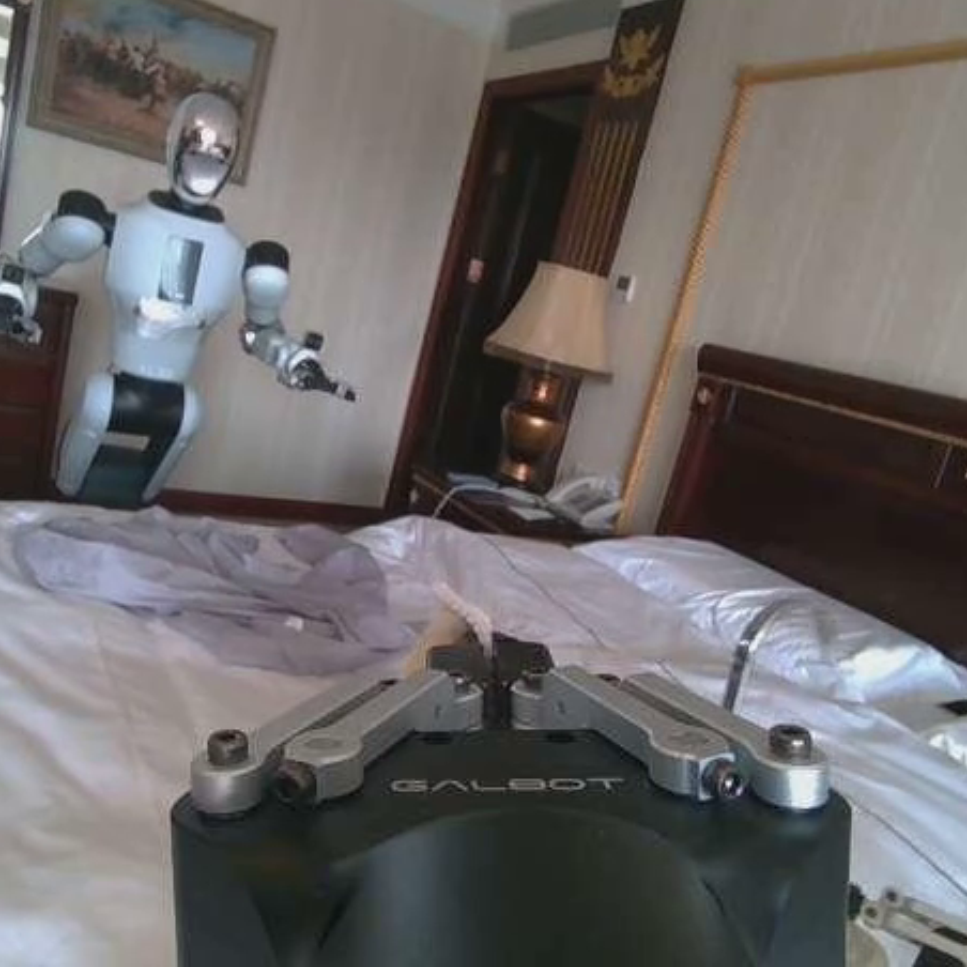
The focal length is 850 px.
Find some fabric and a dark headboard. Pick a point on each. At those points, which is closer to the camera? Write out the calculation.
Fabric: pixel (292, 602), depth ≈ 127.7 cm
Dark headboard: pixel (957, 518), depth ≈ 179.4 cm
Comparison: 127.7 < 179.4
Closer to the camera: fabric
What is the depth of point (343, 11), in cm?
340.3
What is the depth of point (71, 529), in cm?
127.1
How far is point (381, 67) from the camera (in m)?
3.541
